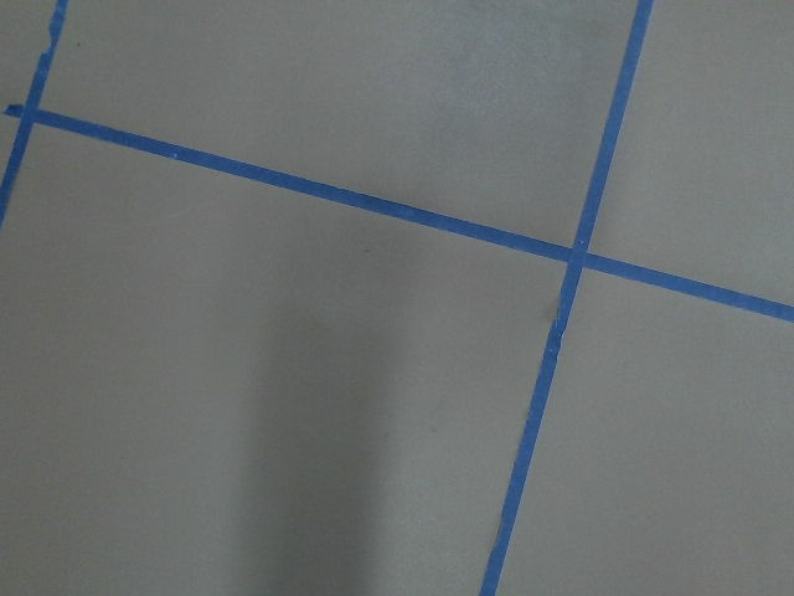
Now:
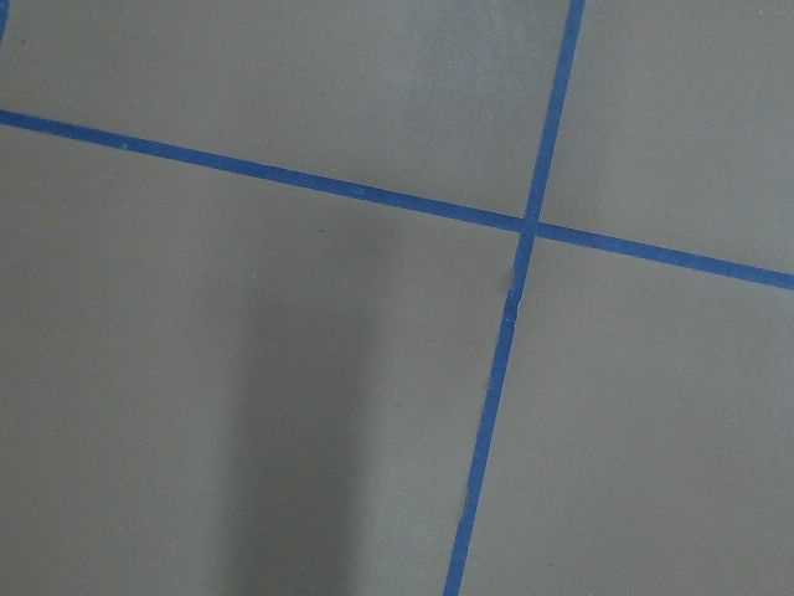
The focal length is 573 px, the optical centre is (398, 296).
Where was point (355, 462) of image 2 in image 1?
[389, 485]
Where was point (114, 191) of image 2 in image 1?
[162, 200]
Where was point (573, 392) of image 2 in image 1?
[614, 428]
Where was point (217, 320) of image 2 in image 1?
[258, 335]
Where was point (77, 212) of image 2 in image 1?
[124, 220]
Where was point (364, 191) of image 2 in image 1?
[412, 213]
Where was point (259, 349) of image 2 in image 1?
[299, 366]
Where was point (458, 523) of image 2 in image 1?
[490, 553]
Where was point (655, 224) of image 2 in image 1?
[706, 261]
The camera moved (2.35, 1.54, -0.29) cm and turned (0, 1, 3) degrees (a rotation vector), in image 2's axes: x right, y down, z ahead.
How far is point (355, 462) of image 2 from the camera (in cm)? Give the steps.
Same point in image 1: (389, 485)
Lens distortion: small
Without the rotation = (389, 485) rotated by (0, -1, -3) degrees = (389, 486)
Parallax in x = 389 - 355 = 34 px
Pixels from centre = 389 - 398 = -9 px
Depth = (focal length * move right - pixels from centre * move ahead) / parallax = (573 * 2.35 - (-9) * (-0.29)) / 34 = (1346.55 - 2.61) / 34 = 1343.94 / 34 = 39.5 cm
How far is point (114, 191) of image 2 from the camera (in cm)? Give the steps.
Same point in image 1: (162, 200)
Lens distortion: small
Without the rotation = (162, 200) rotated by (0, -1, -3) degrees = (145, 212)
Parallax in x = 145 - 114 = 31 px
Pixels from centre = 145 - 398 = -253 px
Depth = (focal length * move right - pixels from centre * move ahead) / parallax = (573 * 2.35 - (-253) * (-0.29)) / 31 = (1346.55 - 73.37) / 31 = 1273.18 / 31 = 41.1 cm
